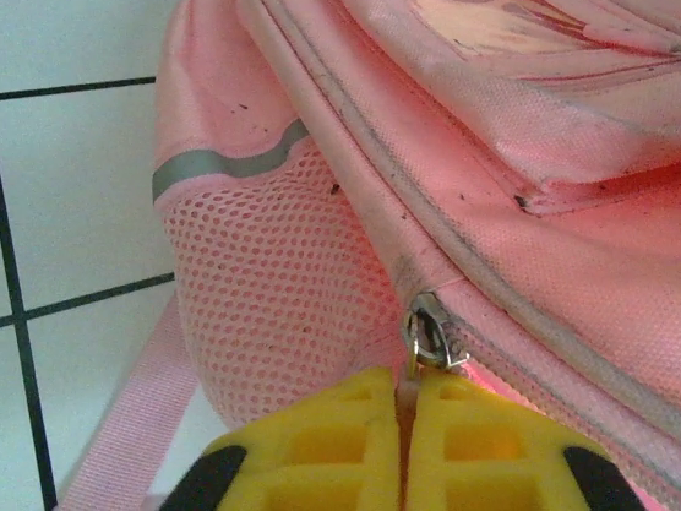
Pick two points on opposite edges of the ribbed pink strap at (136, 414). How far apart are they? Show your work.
Physical size ~ 2.5 cm
Edges: (116, 403), (173, 434)
Size in the image = sqrt((173 - 116)**2 + (434 - 403)**2) = 65 px
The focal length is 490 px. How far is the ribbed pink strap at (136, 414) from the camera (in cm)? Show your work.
Distance from the camera = focal length * physical size / size in the image = 490 * 2.5 / 65 = 18.8 cm
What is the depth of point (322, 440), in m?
0.071
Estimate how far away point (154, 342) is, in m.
0.195
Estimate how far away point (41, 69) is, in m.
0.222
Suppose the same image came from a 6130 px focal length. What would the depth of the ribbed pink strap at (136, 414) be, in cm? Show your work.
Distance from the camera = focal length * physical size / size in the image = 6130 * 2.5 / 65 = 235.8 cm
